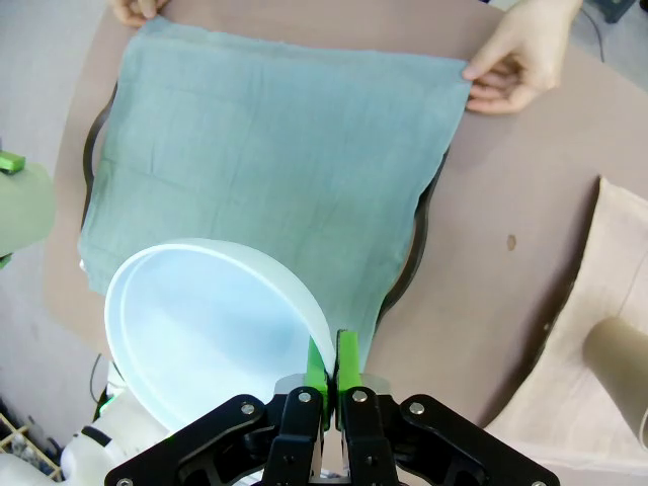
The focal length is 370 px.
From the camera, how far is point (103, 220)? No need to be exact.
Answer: 422 millimetres
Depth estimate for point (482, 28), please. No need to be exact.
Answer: 312 millimetres
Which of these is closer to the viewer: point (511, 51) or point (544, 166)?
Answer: Point (511, 51)
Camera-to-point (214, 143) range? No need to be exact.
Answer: 380 millimetres
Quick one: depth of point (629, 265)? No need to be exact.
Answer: 307 millimetres
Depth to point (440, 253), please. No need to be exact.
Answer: 361 millimetres
